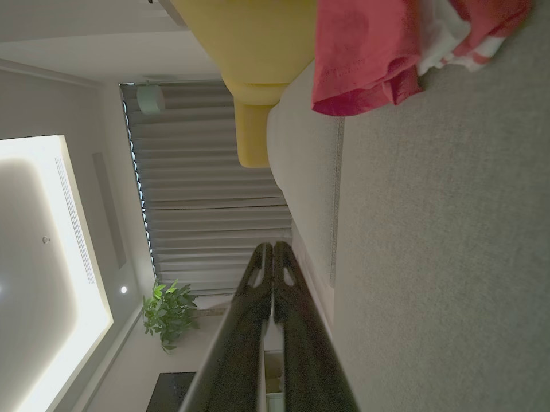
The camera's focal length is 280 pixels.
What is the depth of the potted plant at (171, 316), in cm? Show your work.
Physical size ~ 58.2 cm
Opposite edges: (144, 320), (194, 313)
Apparent size = sqrt((194 - 144)**2 + (320 - 313)**2) = 50 px
Distance = focal length * physical size / apparent size = 280 * 58.2 / 50 = 325.9 cm
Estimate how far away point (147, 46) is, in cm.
176.1
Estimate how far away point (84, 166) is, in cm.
296.8
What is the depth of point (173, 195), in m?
3.71
